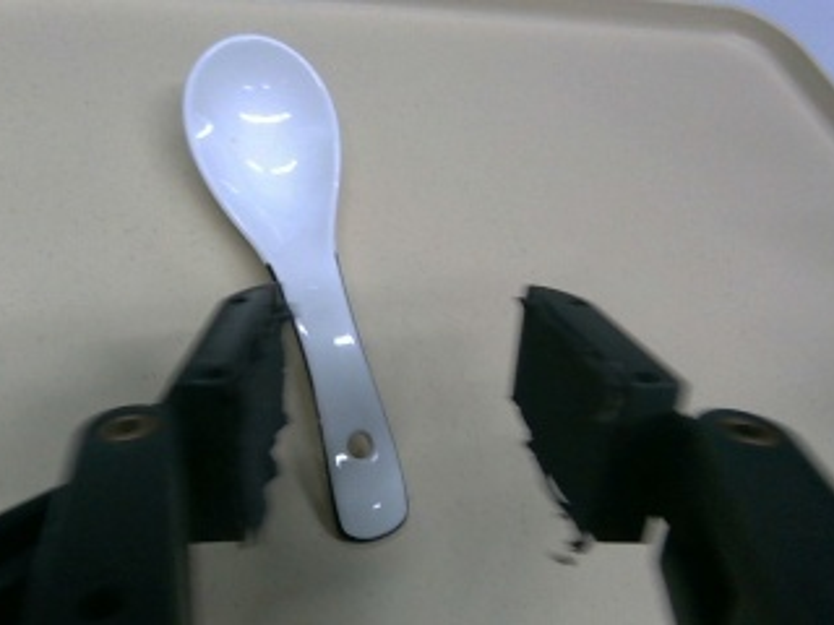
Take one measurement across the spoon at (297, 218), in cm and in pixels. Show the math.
Actual size ≈ 13.0 cm
Endpoints: (227, 41), (405, 491)
Size in the image = sqrt((405 - 227)^2 + (491 - 41)^2) = 484 px
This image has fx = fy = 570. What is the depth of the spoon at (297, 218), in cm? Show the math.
Distance from the camera = focal length * actual size / size in the image = 570 * 13.0 / 484 = 15.3 cm
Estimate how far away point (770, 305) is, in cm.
20.3
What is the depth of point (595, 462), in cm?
7.8
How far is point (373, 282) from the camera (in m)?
0.162
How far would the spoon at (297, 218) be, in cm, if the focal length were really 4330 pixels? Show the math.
Distance from the camera = focal length * actual size / size in the image = 4330 * 13.0 / 484 = 116.3 cm
